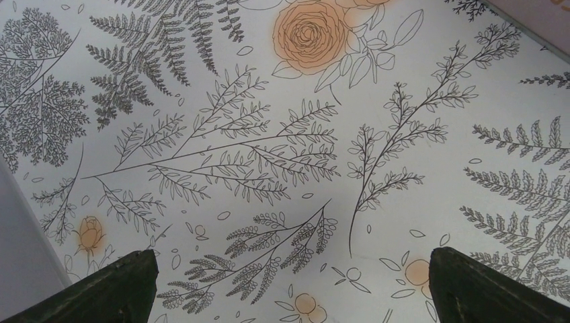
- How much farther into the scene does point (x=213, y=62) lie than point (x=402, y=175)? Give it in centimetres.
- 2.3cm
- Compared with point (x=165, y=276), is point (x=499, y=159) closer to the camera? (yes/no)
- yes
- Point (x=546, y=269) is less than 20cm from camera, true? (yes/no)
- yes
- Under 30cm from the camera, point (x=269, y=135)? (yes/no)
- yes
